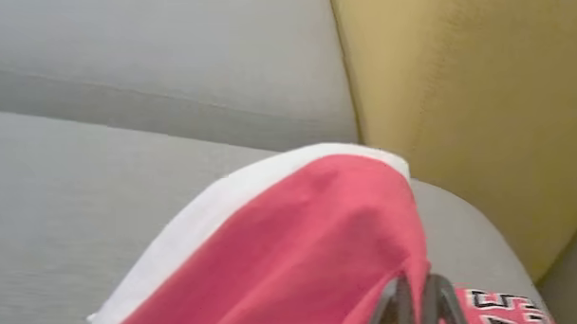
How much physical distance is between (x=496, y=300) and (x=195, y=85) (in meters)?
0.402

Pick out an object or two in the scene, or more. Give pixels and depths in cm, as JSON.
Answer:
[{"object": "yellow cushion", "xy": [506, 45], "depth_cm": 45.6}]

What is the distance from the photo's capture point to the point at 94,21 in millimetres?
625

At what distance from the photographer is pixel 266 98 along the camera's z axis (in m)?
0.576

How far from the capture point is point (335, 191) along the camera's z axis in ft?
0.362

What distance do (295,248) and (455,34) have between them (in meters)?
0.436

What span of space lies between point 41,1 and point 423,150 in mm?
464

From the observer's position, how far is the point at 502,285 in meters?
0.324

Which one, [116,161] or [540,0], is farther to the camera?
[540,0]

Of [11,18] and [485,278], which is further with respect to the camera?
[11,18]

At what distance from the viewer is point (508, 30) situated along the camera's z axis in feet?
1.475

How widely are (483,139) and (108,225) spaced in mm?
379

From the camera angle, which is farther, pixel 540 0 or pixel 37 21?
pixel 37 21

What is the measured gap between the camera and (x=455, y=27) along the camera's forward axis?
47.9 centimetres

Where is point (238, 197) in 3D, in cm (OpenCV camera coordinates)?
(-1.2, 0.9, 12.2)

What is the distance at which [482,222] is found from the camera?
41.3 centimetres

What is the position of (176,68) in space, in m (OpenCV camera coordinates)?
(-0.115, -0.096, 0.578)

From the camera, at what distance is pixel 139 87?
546 mm
